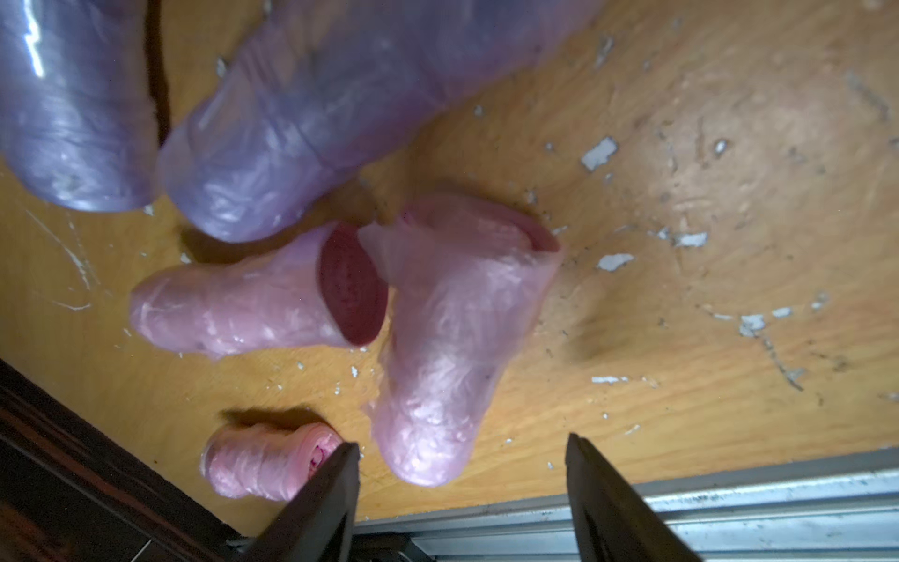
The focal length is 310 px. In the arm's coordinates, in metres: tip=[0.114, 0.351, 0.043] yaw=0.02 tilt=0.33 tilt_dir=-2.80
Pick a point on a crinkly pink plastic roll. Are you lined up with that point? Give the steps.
Crinkly pink plastic roll: at (301, 295)
Going straight down, the gripper lands at: (487, 361)
Error right in the image ≈ -0.051 m
Error up in the image ≈ 0.040 m
Image right, in the arm's axes = (cos(yaw), sin(yaw)) = (cos(0.02), sin(0.02)) = (1.000, 0.020)
Image up, in the arm's axes = (-sin(yaw), cos(yaw)) = (-0.020, 1.000)
Move = error right * image right + error up * image up = -0.051 * (1.000, 0.020) + 0.040 * (-0.020, 1.000) = (-0.052, 0.039) m
Goal = tip + move = (0.114, 0.351) + (-0.052, 0.039) = (0.062, 0.390) m
Length of the move = sqrt((-0.052)^2 + 0.039^2) = 0.065 m
Lined up (within 0.02 m)? 0.065 >= 0.02, so no
